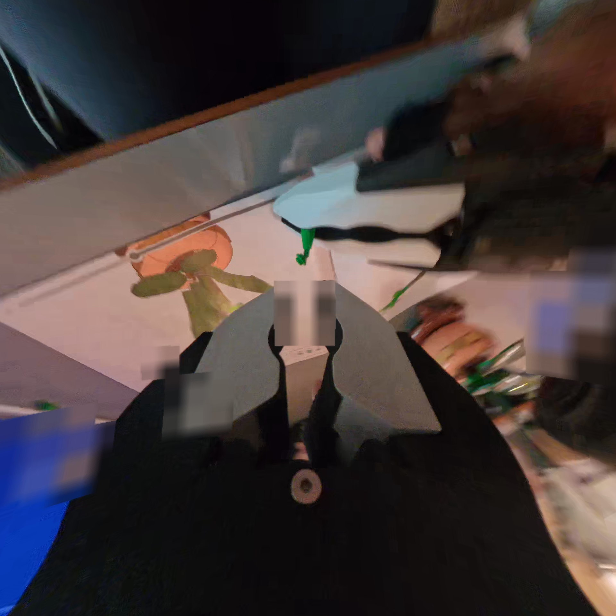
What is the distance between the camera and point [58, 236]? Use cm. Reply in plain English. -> It's 12.9 centimeters away.
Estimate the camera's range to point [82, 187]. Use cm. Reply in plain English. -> 11.9 centimeters.
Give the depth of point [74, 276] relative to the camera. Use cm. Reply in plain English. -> 14.4 centimeters or so.
